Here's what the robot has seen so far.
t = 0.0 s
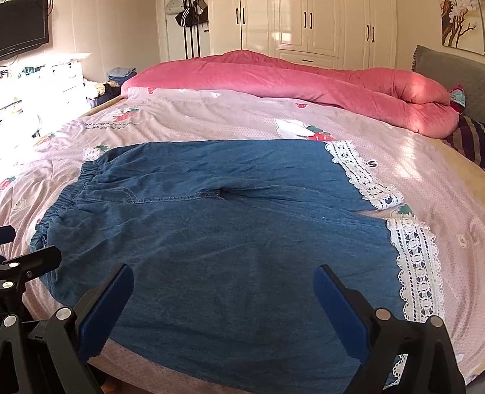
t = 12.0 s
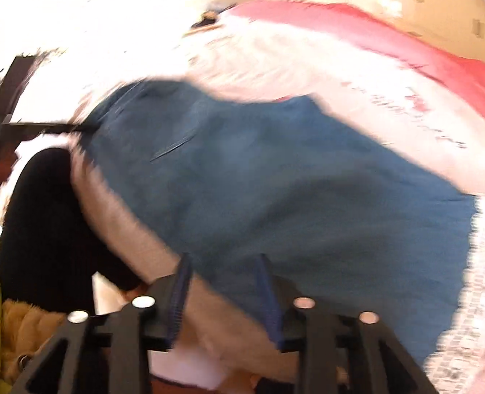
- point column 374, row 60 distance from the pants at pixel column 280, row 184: 21.9 inches
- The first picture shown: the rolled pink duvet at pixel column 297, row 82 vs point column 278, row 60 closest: the rolled pink duvet at pixel column 297, row 82
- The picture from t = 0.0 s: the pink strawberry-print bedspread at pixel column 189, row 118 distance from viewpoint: 21.9 inches
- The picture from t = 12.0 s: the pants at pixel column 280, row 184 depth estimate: 7.2 inches
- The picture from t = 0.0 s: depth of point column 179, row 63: 36.4 inches
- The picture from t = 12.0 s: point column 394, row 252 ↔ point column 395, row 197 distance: 2.2 inches
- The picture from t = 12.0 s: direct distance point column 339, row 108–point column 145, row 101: 10.3 inches
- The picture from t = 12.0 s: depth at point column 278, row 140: 8.2 inches
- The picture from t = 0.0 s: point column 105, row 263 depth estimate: 7.5 inches
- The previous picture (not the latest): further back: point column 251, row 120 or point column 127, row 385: point column 251, row 120
